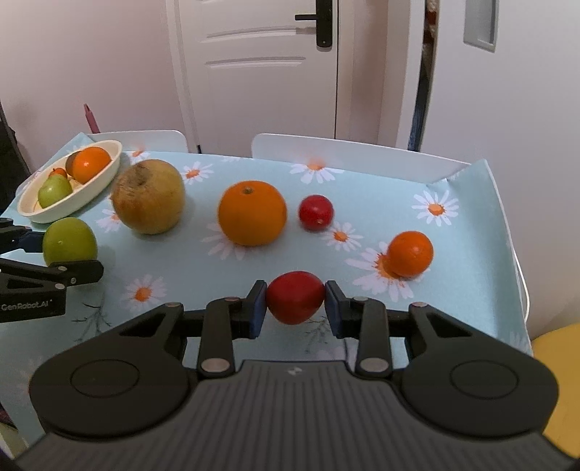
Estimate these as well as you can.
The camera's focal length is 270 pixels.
width across the small red fruit	3 centimetres
camera range to the table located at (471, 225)	22 centimetres
the small tangerine distance to camera	18 centimetres
